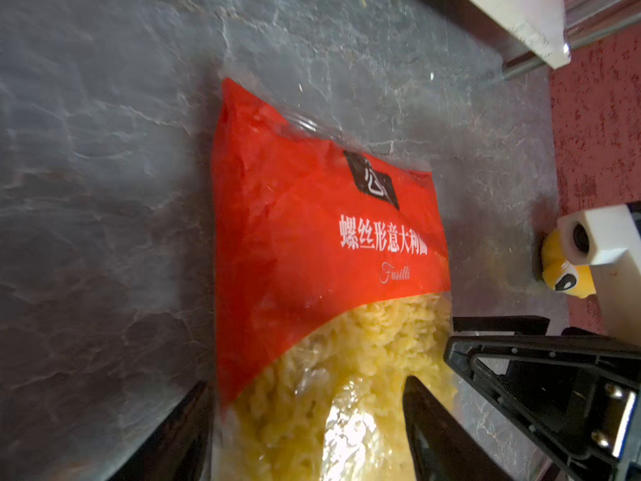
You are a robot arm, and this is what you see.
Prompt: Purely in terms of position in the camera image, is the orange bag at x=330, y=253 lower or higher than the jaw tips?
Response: higher

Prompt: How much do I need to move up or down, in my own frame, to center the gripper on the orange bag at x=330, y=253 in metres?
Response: up 0.031 metres

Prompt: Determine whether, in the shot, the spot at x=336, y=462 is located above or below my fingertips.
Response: below

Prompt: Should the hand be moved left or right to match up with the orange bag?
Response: right

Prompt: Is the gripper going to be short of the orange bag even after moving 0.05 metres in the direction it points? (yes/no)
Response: no

